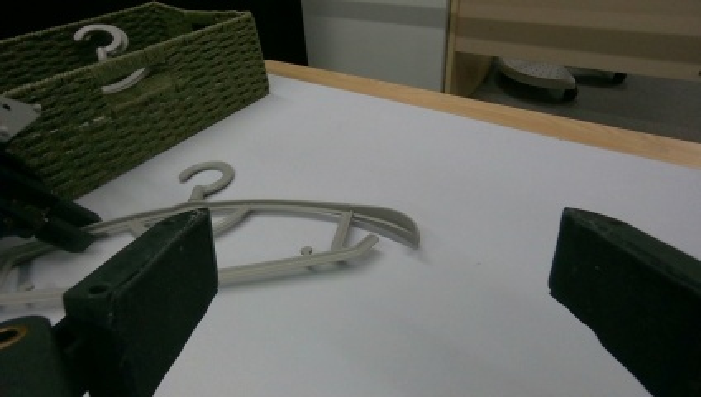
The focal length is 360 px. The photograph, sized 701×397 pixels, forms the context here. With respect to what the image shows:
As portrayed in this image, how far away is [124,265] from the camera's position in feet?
0.215

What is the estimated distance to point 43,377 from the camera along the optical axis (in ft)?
0.159

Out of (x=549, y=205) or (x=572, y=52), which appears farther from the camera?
(x=572, y=52)

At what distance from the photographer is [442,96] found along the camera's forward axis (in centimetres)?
53.1

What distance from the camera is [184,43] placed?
0.444m

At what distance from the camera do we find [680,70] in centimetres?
109.0

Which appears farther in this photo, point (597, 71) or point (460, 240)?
point (597, 71)

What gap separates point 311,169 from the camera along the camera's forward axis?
40.4 cm

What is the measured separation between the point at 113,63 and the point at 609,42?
138.0 cm

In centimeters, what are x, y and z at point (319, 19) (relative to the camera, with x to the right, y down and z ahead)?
(-14.2, -84.8, 169.4)

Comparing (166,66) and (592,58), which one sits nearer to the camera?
(166,66)

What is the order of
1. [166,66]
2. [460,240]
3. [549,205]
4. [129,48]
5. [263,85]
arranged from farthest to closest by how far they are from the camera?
1. [129,48]
2. [263,85]
3. [166,66]
4. [549,205]
5. [460,240]

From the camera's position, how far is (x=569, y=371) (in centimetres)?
21.8

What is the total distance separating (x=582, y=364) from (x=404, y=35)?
1.517 m

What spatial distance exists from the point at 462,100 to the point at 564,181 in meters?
0.214

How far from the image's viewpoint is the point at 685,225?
0.297 metres

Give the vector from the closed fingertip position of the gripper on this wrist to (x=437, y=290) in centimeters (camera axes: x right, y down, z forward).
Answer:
(5.7, 6.3, 15.8)

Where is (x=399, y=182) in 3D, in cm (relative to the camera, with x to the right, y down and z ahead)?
(5.1, -1.6, 37.3)

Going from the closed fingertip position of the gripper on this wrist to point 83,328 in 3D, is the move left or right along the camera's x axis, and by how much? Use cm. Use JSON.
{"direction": "left", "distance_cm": 5.2}

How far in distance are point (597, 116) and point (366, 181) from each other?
1.607 meters

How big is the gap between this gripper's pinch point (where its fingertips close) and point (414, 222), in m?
0.214

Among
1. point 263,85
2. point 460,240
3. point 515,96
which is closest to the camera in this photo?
point 460,240

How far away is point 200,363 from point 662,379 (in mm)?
250

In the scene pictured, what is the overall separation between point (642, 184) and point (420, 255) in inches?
9.13

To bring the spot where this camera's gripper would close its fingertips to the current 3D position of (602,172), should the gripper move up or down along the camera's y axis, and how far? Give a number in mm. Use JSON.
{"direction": "up", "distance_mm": 32}

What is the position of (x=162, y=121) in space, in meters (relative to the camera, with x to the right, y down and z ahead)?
(-0.236, -0.097, 0.452)

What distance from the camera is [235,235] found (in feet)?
1.095
